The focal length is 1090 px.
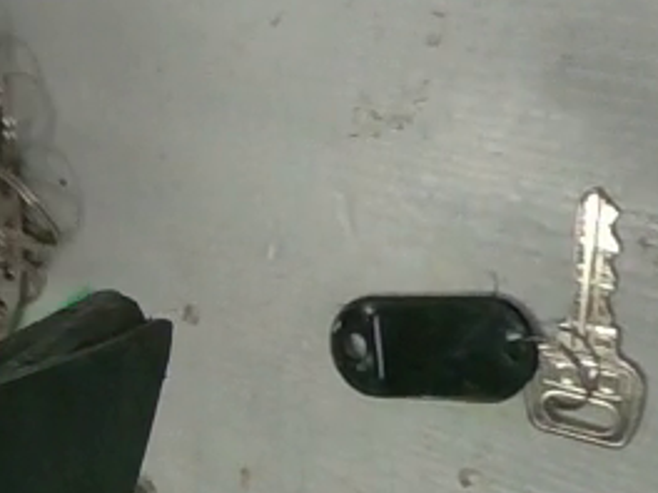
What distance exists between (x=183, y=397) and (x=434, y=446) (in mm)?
70

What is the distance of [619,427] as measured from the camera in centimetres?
21.3

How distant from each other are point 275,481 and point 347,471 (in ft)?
0.07

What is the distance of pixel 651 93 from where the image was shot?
189mm

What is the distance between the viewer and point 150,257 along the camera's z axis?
269 mm

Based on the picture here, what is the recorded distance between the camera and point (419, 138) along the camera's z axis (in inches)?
8.60

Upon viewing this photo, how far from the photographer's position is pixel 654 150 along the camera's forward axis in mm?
192

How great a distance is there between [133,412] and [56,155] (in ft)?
0.46

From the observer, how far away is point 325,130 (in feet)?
0.76

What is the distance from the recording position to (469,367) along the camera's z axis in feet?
0.73

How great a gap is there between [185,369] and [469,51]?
0.373ft

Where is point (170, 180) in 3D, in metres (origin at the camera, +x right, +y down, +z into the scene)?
(-0.035, -0.016, 0.258)

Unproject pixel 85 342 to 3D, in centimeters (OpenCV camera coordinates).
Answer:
(-2.7, 1.1, 13.0)

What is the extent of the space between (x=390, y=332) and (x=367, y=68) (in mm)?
56

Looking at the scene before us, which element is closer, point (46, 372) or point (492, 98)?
point (46, 372)

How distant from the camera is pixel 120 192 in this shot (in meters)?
0.27

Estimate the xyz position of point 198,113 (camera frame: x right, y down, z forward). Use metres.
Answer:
(-0.028, -0.030, 0.247)

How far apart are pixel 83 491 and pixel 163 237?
13.8 centimetres

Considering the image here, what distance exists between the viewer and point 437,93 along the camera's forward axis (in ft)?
0.70
